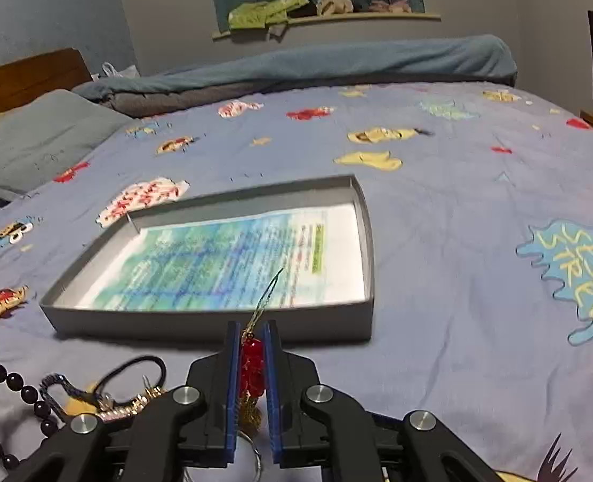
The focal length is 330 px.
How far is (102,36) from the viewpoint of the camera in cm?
163.2

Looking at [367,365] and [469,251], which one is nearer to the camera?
[367,365]

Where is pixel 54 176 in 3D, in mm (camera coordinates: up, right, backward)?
(187, -652, -708)

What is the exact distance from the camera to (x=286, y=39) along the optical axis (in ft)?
6.542

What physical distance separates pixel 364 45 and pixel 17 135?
1276mm

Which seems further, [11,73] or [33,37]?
[33,37]

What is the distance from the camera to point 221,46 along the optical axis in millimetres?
2038

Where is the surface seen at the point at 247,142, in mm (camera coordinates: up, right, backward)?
(205, -98, -654)

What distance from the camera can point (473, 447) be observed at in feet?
0.416

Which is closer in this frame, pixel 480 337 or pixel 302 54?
pixel 480 337

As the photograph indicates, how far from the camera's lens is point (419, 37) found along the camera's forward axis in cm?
186.4

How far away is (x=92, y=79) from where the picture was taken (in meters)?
1.520

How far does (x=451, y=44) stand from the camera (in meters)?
0.961

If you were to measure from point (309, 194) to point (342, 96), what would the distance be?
26.81 inches

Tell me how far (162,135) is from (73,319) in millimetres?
760

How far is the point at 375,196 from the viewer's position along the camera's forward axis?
0.367 m

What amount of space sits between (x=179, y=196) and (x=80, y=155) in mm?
641

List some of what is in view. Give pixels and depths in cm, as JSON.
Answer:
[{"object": "blue cartoon-print sheet", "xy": [466, 234], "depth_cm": 28.1}, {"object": "folded blanket", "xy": [306, 63], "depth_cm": 108.7}]
